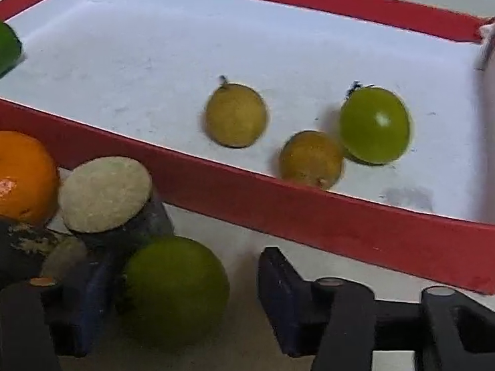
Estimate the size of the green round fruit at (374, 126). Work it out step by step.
Real size ≈ 3.4 cm
Edges: (370, 163), (380, 87)
Size in pixels = sqrt((380 - 370)^2 + (163 - 87)^2) = 77 px
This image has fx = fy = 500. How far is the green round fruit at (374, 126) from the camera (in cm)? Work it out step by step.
Distance = focal length * real size / size in pixels = 500 * 3.4 / 77 = 22.1 cm
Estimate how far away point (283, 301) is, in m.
0.100
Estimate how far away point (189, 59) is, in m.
0.306
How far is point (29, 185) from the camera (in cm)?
18.0
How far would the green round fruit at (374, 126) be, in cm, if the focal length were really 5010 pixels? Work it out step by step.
Distance = focal length * real size / size in pixels = 5010 * 3.4 / 77 = 221.2 cm
